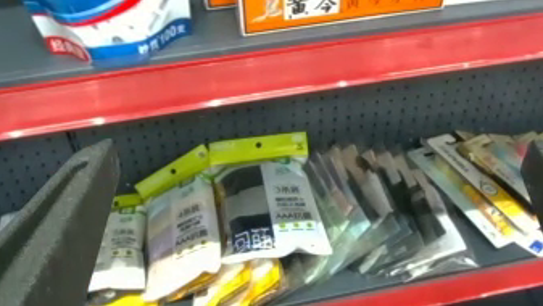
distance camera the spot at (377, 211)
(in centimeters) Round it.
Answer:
76 centimetres.
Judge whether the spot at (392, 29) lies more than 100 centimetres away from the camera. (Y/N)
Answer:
N.
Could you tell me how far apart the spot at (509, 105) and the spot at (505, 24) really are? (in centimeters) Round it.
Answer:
53 centimetres.
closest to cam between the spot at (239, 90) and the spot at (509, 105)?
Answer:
The spot at (239, 90).
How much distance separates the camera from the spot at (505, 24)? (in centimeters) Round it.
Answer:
46 centimetres.
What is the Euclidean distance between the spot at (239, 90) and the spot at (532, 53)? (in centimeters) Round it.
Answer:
26 centimetres.
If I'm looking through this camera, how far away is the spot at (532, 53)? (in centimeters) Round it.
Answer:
47 centimetres.
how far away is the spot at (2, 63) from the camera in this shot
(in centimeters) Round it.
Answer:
44 centimetres.
